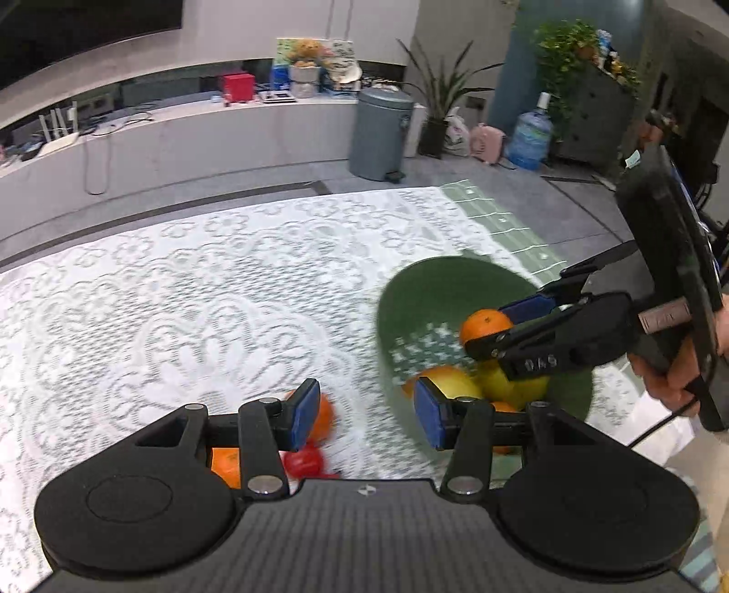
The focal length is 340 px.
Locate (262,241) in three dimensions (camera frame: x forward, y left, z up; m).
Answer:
(0.417, 0.133, 0.082)

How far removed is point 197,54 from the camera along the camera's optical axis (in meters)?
1.081

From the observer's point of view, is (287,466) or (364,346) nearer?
(287,466)

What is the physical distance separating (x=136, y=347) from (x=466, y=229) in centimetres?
47.7

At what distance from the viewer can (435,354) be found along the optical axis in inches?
13.04

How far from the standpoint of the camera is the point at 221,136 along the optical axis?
1222 millimetres

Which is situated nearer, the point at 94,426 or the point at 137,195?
the point at 94,426

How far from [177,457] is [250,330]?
0.868ft

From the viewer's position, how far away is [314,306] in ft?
1.158

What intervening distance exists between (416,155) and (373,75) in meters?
0.526

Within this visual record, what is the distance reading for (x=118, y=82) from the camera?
3.235 feet

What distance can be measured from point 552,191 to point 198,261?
215.0 cm

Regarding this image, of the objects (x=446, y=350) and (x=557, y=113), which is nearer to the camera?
(x=446, y=350)

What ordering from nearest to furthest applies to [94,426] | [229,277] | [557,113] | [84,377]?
[94,426] → [84,377] → [229,277] → [557,113]

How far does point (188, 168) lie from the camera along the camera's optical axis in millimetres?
1246

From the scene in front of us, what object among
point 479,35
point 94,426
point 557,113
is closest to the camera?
point 94,426

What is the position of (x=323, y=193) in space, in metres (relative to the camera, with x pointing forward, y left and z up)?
(1.345, 0.175, 0.461)

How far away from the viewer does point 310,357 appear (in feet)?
1.015

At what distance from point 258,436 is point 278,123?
59.76 inches

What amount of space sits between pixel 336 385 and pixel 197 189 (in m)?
1.307

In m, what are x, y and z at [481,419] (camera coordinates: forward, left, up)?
(0.089, -0.033, -0.033)

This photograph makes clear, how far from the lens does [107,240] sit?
0.376 meters

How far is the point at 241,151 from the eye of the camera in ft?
4.317
